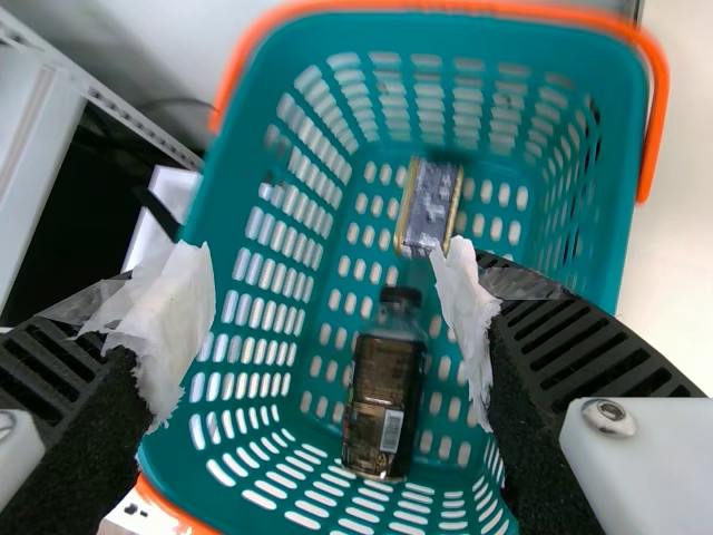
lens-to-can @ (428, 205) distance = 42 centimetres
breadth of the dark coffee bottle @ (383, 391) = 6 centimetres
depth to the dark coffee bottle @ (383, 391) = 37 centimetres
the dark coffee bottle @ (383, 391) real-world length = 16 centimetres
